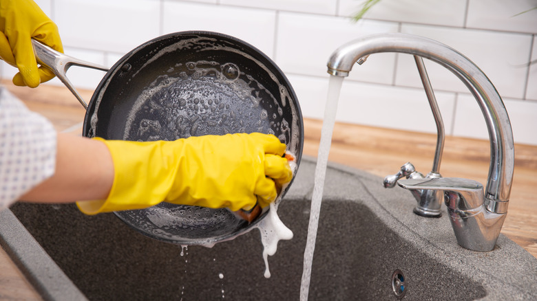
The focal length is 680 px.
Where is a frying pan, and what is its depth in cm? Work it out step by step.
Location: (188, 109)
Endpoints: (34, 41), (298, 163)
Apparent size = √((298 − 34)² + (163 − 41)²) = 291 px
Actual size ≈ 37.1 cm
Depth = focal length × actual size / apparent size = 680 × 37.1 / 291 = 86.7 cm
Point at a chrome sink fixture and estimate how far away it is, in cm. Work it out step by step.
Location: (458, 192)
Endpoints: (396, 35), (497, 237)
Apparent size = √((497 − 396)² + (237 − 35)²) = 226 px
Actual size ≈ 26.6 cm
Depth = focal length × actual size / apparent size = 680 × 26.6 / 226 = 80.0 cm
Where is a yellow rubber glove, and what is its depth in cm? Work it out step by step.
Location: (195, 172)
Endpoints: (77, 203), (288, 163)
Apparent size = √((288 − 77)² + (203 − 163)²) = 215 px
Actual size ≈ 22.9 cm
Depth = focal length × actual size / apparent size = 680 × 22.9 / 215 = 72.4 cm
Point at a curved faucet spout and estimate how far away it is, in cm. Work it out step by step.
Location: (470, 80)
Endpoints: (375, 35), (513, 161)
Apparent size = √((513 − 375)² + (161 − 35)²) = 187 px
Actual size ≈ 21.0 cm
Depth = focal length × actual size / apparent size = 680 × 21.0 / 187 = 76.4 cm
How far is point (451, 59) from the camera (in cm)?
75.0
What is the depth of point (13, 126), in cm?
58.9
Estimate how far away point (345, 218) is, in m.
1.053
